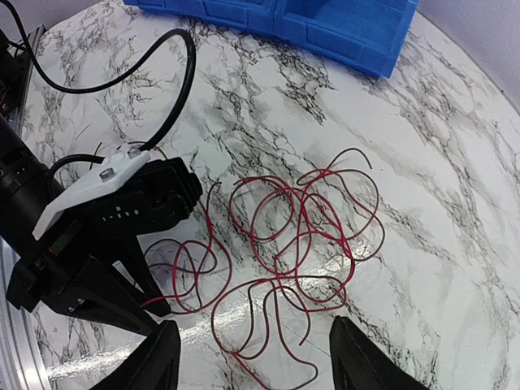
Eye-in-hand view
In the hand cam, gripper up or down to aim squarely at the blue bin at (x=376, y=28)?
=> Up
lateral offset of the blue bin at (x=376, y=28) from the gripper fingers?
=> 18.8 cm to the right
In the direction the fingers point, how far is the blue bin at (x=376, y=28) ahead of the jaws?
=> About 35.9 cm
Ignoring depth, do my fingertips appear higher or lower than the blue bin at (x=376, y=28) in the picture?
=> Lower
